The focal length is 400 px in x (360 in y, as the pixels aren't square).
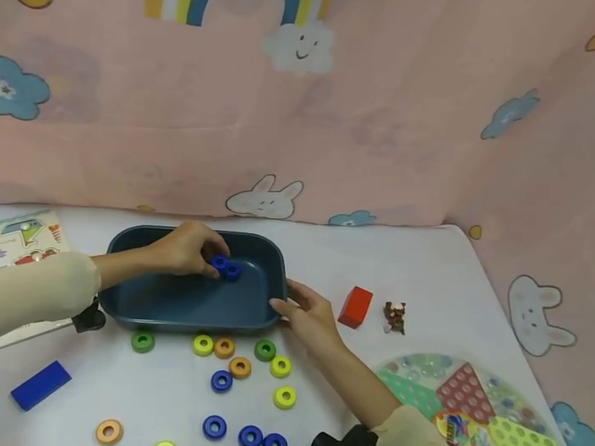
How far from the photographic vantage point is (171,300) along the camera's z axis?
55.1cm

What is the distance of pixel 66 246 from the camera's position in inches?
22.20

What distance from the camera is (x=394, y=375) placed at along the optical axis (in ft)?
1.851

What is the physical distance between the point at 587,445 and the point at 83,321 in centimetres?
64.7

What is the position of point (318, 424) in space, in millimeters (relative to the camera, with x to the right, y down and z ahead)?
(25, 279, 493)

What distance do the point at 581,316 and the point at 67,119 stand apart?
694 mm

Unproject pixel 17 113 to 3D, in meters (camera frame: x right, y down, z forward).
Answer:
(-0.313, -0.137, 0.412)

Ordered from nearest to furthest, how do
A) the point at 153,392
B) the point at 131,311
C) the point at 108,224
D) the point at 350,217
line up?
the point at 153,392 < the point at 131,311 < the point at 108,224 < the point at 350,217

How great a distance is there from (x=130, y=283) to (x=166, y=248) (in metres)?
0.143

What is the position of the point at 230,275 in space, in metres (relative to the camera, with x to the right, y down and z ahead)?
(-0.101, 0.089, 0.592)

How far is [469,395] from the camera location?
22.40 inches

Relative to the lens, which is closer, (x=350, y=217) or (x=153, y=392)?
(x=153, y=392)

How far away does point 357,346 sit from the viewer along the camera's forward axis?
59.3 centimetres

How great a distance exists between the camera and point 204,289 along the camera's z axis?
576 millimetres

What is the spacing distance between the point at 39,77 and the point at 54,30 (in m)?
0.060

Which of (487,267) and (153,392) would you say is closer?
(153,392)

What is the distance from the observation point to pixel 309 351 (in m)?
0.460

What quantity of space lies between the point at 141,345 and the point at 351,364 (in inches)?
10.48

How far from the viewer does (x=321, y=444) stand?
1.385ft

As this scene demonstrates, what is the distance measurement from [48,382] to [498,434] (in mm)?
570

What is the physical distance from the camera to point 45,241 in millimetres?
557

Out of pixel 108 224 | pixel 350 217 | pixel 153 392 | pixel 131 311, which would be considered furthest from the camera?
pixel 350 217

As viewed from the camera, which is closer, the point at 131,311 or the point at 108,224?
the point at 131,311
